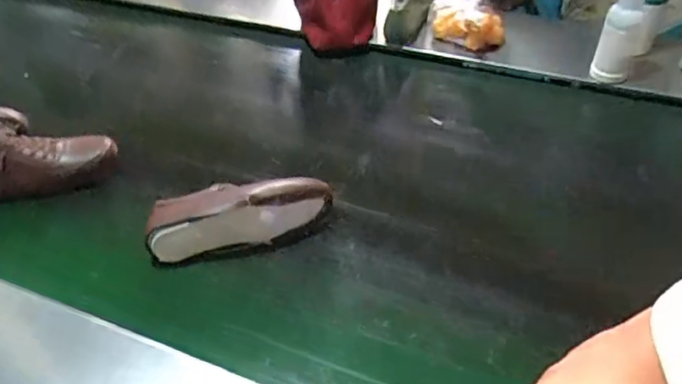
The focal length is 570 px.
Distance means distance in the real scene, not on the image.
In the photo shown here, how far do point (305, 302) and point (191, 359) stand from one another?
0.167 m

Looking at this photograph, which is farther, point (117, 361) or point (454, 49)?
point (454, 49)

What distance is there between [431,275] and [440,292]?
34mm

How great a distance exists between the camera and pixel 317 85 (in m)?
1.104

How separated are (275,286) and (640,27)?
2.587 feet

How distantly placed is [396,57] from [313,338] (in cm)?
63.8

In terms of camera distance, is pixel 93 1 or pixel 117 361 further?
pixel 93 1

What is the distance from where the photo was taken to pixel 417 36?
122.4 cm

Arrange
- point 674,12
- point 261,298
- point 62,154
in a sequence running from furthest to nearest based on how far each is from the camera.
point 674,12
point 62,154
point 261,298

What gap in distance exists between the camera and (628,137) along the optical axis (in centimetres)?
104.6

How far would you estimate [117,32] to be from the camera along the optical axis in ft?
4.213

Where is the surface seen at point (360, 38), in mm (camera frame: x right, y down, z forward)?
(39, -314, 1160)

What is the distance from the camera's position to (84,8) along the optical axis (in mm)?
1424

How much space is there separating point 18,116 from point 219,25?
1.538 ft

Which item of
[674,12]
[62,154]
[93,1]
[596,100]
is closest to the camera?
[62,154]

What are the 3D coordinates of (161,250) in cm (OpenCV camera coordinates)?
(-25.5, 8.3, 79.9)

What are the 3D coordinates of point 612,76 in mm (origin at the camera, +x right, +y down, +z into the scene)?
(500, -213, 1056)

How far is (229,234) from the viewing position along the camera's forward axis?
0.812 m

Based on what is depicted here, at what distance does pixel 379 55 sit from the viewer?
3.733 ft

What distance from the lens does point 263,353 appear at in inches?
29.21

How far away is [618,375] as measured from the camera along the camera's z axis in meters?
0.379

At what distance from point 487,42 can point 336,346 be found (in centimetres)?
71.4

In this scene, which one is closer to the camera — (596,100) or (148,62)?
(596,100)
